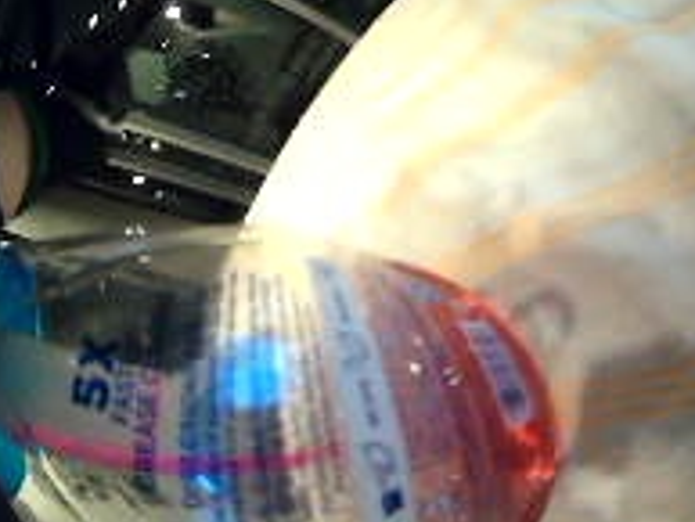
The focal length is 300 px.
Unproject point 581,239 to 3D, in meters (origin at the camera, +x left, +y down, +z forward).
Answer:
(-0.082, -0.007, 0.082)

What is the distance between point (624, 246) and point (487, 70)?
4.83 inches

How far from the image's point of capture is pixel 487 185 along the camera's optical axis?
4.81 inches

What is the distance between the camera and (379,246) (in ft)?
0.592

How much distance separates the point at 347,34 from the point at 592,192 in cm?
117.7

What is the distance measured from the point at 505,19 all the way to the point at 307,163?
0.259 metres

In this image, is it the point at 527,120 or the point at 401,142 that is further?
the point at 401,142

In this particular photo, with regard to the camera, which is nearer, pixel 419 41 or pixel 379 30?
pixel 419 41

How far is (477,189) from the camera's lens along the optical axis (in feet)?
0.419

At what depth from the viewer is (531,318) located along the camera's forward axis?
93 millimetres

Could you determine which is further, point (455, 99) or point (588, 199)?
point (455, 99)

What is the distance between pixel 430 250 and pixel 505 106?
84 mm

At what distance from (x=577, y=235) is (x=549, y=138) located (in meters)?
0.046

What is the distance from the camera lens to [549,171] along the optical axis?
0.097 meters

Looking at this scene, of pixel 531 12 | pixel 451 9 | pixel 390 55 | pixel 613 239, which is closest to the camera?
pixel 613 239

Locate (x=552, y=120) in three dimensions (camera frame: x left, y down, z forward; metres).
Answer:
(-0.088, -0.060, 0.097)

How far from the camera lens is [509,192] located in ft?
0.367

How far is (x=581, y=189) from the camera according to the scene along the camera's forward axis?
8.5cm

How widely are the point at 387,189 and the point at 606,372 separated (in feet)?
0.522

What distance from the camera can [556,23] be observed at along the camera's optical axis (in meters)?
0.093

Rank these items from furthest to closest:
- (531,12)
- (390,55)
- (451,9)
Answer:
(390,55) → (451,9) → (531,12)

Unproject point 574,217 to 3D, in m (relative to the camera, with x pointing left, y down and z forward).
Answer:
(-0.083, -0.015, 0.086)

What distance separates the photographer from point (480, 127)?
13.1 cm
